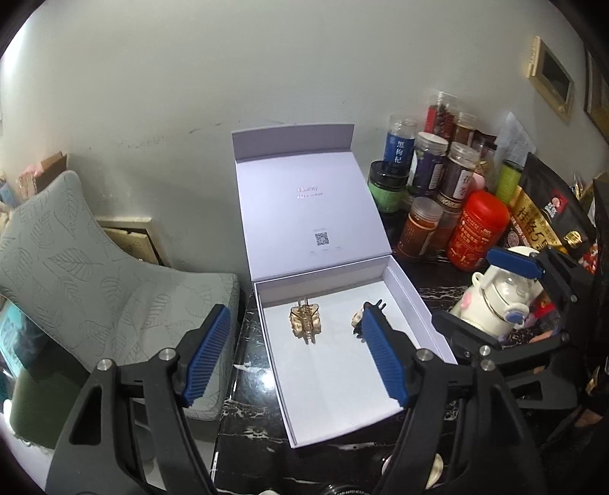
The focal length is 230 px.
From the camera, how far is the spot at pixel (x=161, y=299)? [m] 0.662 meters
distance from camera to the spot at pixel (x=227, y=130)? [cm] 46.8 centimeters
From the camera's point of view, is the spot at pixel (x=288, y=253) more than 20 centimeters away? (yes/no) yes
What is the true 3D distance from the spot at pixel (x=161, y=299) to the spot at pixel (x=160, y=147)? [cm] 47.4 centimeters
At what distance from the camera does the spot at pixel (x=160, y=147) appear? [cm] 49.9 centimeters
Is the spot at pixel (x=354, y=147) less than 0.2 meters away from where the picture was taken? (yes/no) no
